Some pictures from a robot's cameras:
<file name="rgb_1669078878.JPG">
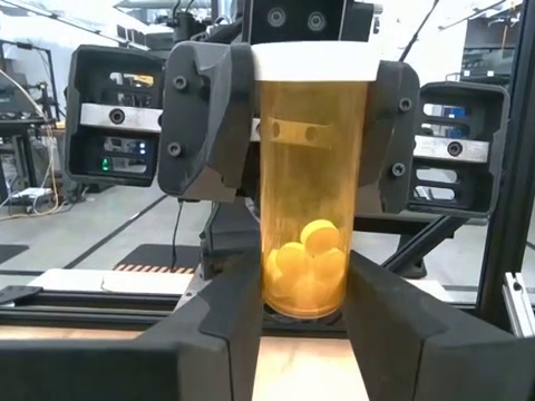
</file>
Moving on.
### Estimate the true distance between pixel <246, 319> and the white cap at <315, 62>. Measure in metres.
0.053m

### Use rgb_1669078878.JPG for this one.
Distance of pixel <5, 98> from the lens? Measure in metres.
3.628m

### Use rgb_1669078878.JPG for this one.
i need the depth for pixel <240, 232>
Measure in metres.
0.486m

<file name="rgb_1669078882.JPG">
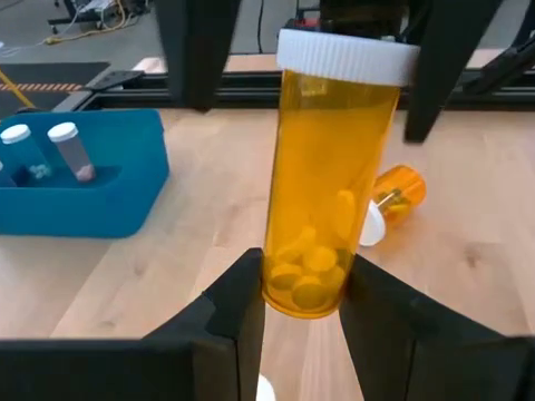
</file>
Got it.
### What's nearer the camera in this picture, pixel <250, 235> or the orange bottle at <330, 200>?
the orange bottle at <330, 200>

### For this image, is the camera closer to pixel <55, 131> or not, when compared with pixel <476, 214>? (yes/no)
no

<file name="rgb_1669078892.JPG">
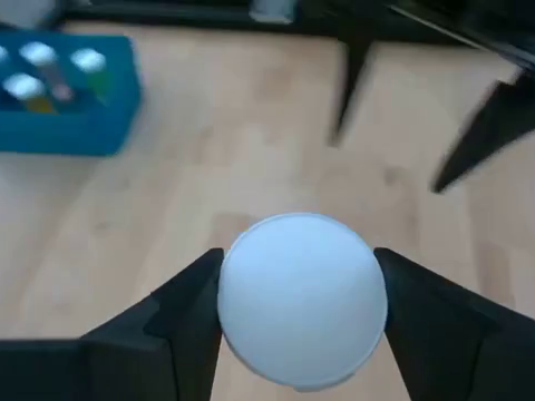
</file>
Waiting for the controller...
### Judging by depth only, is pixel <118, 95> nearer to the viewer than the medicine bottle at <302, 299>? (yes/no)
no

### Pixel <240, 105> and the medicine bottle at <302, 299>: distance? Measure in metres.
0.352m

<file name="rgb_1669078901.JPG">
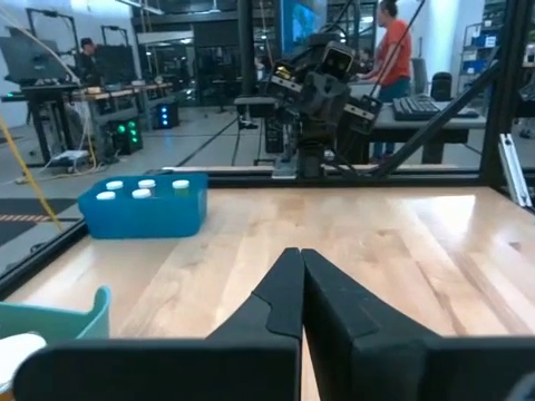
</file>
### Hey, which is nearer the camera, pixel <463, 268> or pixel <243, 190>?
pixel <463, 268>

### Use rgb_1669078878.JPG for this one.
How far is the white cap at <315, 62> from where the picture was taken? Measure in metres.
0.070m

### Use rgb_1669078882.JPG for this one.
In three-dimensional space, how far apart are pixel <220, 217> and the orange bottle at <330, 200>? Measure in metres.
0.267m

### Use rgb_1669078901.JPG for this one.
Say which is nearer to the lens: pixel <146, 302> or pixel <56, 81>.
pixel <146, 302>

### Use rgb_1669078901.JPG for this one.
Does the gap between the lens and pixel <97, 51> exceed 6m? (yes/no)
no

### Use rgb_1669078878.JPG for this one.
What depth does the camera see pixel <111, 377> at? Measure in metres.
0.036m

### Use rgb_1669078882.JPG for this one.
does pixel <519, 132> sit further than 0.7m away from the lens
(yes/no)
no

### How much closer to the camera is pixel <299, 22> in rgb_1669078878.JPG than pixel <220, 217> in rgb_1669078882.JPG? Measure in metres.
0.167m

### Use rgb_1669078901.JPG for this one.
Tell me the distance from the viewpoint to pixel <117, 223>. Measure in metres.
0.544m

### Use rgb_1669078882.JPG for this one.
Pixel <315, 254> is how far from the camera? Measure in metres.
0.081m

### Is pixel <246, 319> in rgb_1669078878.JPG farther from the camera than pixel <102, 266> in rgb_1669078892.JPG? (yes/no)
no

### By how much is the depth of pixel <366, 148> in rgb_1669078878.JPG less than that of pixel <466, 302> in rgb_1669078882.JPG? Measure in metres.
0.157m

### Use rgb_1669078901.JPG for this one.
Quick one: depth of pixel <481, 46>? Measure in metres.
4.254m

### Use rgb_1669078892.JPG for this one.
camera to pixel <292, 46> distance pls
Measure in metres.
0.468m

